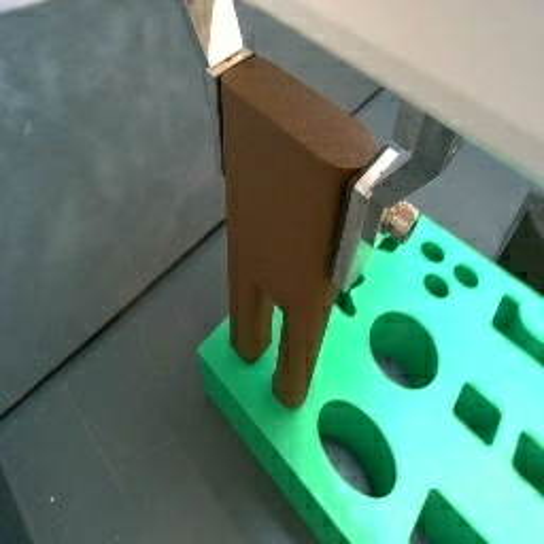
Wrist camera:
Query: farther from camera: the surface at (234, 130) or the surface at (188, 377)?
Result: the surface at (188, 377)
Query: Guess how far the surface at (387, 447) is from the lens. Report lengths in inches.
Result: 8.9 inches
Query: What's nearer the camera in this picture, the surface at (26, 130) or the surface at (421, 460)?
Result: the surface at (421, 460)
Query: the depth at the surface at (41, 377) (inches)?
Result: 11.3 inches
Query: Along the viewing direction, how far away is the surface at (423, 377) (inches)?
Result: 11.0 inches
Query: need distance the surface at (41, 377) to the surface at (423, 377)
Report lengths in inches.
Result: 12.9 inches
